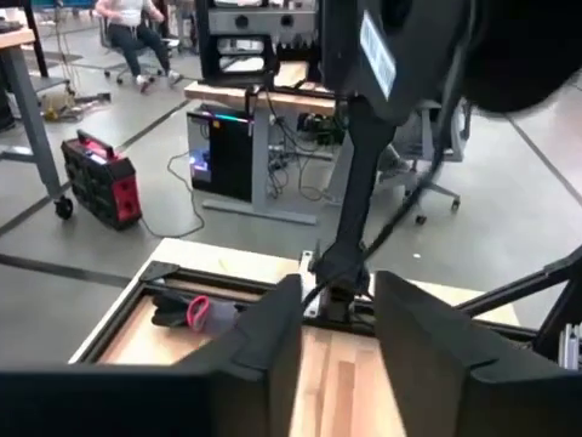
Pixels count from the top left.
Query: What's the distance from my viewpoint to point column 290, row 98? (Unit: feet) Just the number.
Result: 6.5
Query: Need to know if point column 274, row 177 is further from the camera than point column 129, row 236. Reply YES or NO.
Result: YES.
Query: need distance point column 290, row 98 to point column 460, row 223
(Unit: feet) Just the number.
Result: 4.5
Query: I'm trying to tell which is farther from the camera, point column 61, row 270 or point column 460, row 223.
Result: point column 460, row 223
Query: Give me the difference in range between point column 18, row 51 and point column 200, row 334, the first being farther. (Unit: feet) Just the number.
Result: 3.5
